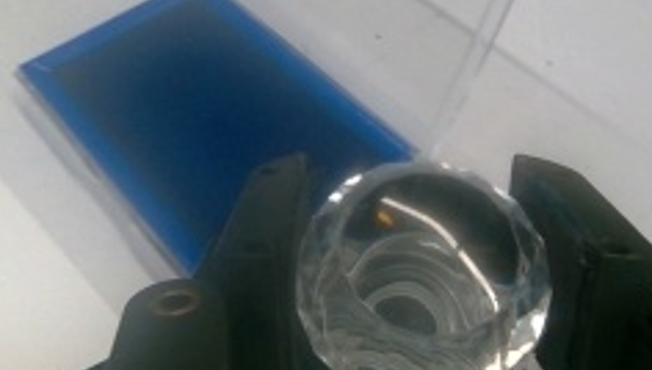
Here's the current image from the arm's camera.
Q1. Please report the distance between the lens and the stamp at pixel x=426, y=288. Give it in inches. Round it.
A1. 3 inches.

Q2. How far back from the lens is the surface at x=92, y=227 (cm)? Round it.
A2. 21 centimetres.

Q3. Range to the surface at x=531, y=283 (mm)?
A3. 81 millimetres.

